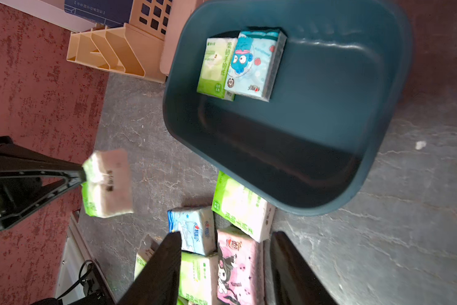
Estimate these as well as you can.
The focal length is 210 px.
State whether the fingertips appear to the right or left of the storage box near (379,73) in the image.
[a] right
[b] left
b
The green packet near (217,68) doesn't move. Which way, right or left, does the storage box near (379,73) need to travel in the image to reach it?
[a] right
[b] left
b
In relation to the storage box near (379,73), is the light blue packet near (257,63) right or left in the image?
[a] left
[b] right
a
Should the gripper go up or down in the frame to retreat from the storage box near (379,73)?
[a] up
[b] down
b
